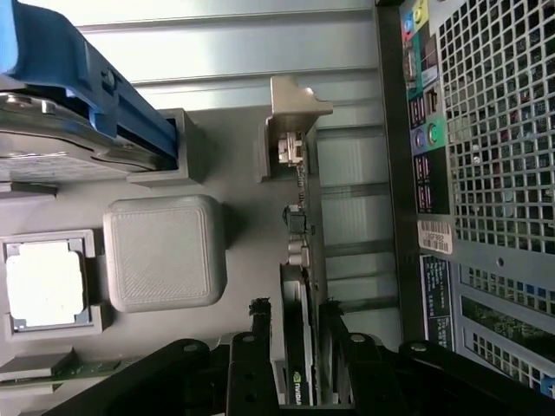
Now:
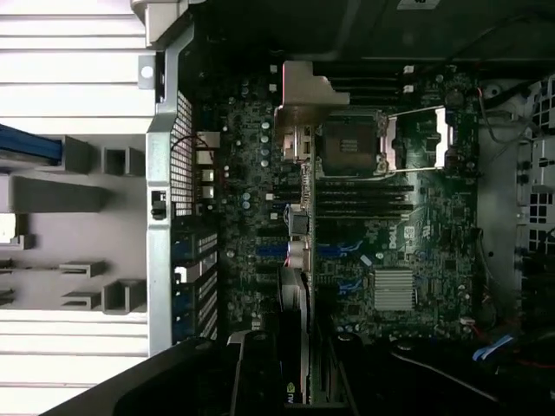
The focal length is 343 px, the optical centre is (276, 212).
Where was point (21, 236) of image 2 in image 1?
[93, 306]
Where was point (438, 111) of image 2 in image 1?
out of view
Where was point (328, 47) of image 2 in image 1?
out of view
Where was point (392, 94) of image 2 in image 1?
out of view
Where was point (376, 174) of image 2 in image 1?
out of view
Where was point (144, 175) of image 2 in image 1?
hidden
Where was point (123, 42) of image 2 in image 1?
out of view
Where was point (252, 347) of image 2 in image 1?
on the gripper
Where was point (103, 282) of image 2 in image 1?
hidden
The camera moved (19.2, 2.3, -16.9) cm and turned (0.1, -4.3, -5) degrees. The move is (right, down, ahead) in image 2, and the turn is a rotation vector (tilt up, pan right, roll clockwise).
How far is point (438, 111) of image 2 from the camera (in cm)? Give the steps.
Match in image 1: out of view, so can't triangulate
Depth by eye ≈ 32.6 cm
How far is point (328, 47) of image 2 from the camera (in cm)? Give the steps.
Match in image 1: out of view, so can't triangulate
Depth by eye ≈ 34.7 cm
